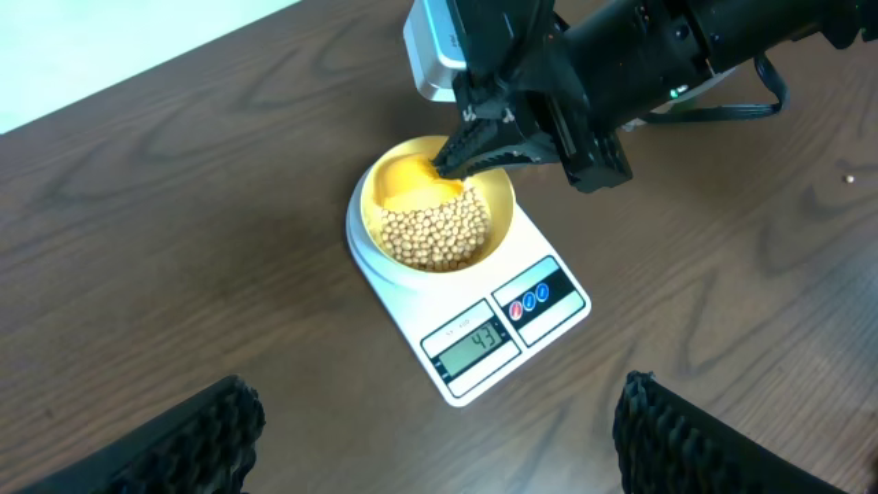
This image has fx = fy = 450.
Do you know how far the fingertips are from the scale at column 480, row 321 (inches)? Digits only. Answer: 11.2
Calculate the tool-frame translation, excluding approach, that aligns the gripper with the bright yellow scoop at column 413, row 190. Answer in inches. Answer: 0.8 left, 1.2 down
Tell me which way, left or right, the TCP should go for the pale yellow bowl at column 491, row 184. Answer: right
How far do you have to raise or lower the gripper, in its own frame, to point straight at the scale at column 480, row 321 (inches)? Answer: 5.9 down
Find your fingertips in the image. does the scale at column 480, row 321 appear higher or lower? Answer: higher
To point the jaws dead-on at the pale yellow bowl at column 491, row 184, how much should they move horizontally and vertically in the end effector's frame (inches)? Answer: 1.6 right, 1.7 down
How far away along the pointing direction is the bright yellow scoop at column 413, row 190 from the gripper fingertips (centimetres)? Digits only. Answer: 23.4
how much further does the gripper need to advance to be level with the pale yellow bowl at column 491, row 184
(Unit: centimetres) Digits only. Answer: 28.5
